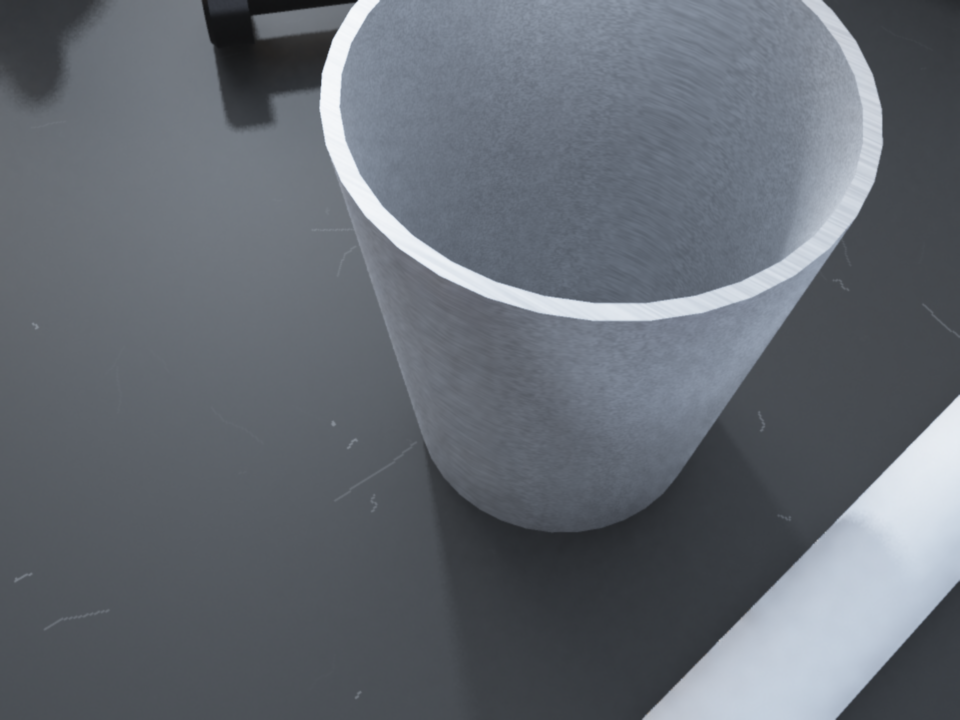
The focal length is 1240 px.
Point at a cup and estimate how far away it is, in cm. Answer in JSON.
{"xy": [590, 211], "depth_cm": 27.5}
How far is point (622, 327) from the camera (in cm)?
17.8
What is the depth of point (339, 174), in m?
0.189
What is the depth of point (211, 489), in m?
0.271
